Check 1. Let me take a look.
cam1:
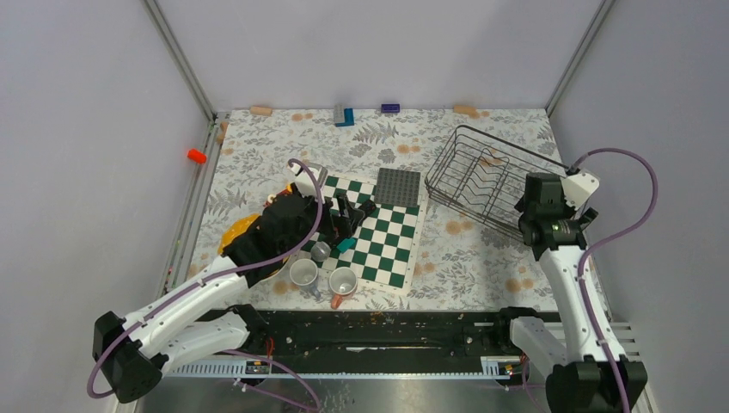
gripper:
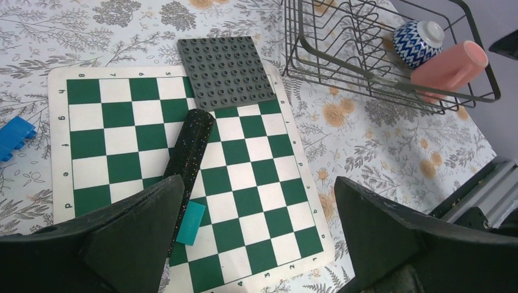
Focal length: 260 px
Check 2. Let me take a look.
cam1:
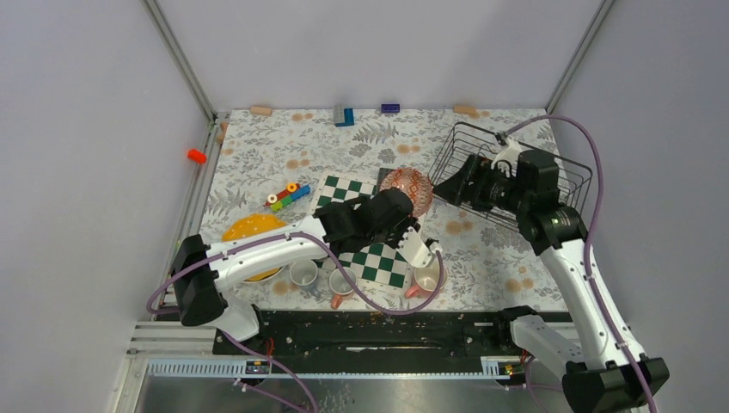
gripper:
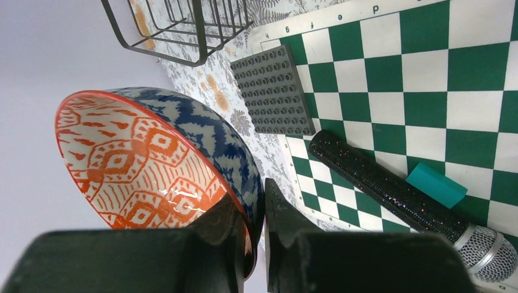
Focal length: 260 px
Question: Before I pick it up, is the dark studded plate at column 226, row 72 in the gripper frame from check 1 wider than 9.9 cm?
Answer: Yep

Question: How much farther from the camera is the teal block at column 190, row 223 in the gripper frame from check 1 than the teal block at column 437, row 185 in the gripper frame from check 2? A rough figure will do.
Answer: 5 cm

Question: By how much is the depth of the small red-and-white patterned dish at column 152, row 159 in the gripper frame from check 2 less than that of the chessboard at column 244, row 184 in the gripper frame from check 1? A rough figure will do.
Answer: 21 cm

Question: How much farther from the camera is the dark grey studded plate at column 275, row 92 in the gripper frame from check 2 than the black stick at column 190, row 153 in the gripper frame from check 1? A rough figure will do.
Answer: 5 cm

